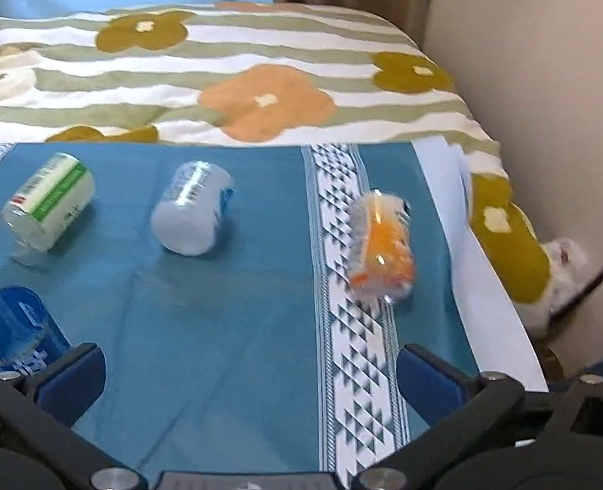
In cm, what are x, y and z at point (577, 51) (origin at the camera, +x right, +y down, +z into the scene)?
(60.7, -40.8, 78.9)

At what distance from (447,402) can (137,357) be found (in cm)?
31.2

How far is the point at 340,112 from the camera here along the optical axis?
3.098 feet

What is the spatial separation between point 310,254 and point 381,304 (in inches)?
3.40

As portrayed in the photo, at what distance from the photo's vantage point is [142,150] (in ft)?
1.75

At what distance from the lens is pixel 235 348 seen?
37.7 cm

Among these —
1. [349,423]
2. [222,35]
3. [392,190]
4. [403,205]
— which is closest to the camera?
[349,423]

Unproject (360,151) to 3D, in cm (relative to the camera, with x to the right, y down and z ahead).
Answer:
(7.7, -11.9, 57.5)

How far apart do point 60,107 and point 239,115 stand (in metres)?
0.42

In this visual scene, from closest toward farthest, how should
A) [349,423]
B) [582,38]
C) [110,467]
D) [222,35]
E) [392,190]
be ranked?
[110,467] < [349,423] < [392,190] < [582,38] < [222,35]

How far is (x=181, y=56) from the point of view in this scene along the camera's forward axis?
3.420ft

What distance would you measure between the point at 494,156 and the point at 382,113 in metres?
0.26

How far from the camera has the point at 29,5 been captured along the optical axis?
1.37 metres

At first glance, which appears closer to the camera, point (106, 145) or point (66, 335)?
point (66, 335)

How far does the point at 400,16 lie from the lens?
1455 mm

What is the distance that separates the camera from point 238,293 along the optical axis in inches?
16.26

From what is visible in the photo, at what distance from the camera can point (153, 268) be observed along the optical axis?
419 millimetres

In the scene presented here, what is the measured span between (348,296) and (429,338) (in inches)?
3.40

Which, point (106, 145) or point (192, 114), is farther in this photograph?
point (192, 114)

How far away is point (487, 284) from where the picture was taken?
1.224 ft

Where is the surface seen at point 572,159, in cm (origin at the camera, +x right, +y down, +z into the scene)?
(60.2, -18.4, 86.4)

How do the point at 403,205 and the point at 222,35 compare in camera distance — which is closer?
the point at 403,205

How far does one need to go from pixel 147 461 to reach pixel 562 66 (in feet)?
3.46
